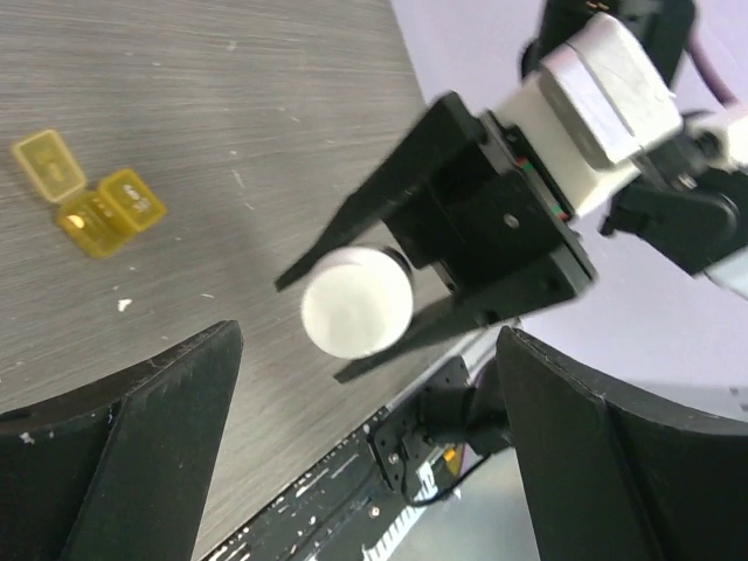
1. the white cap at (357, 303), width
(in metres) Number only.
0.044
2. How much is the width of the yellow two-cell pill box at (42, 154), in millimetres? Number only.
29
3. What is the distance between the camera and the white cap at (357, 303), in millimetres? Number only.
184
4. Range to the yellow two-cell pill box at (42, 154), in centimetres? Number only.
27.6
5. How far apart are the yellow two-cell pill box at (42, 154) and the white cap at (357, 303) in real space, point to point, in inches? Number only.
9.1
